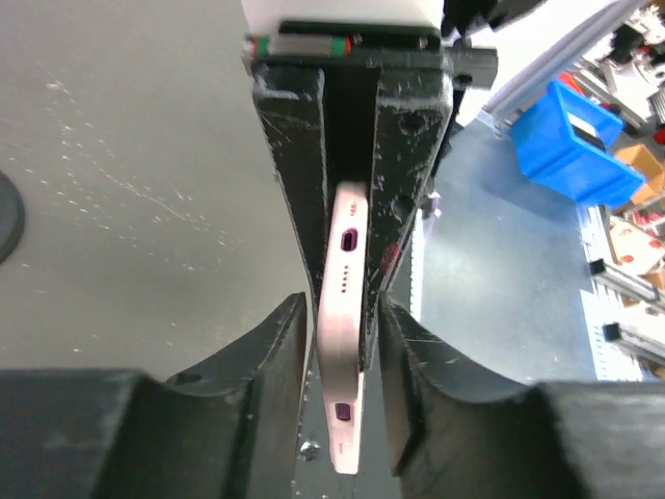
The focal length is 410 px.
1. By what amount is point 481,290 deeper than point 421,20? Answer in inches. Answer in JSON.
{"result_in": 17.5}
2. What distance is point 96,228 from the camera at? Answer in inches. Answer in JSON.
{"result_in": 13.8}
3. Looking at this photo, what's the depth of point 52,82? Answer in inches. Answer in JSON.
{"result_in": 15.2}
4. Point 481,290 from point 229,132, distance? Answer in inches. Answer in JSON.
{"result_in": 15.3}
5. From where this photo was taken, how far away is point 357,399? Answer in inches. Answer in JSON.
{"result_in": 5.3}
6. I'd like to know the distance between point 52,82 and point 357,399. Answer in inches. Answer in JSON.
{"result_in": 17.1}
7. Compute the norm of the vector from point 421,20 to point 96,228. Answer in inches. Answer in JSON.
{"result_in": 13.2}
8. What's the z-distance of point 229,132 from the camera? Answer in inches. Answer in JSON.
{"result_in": 18.4}
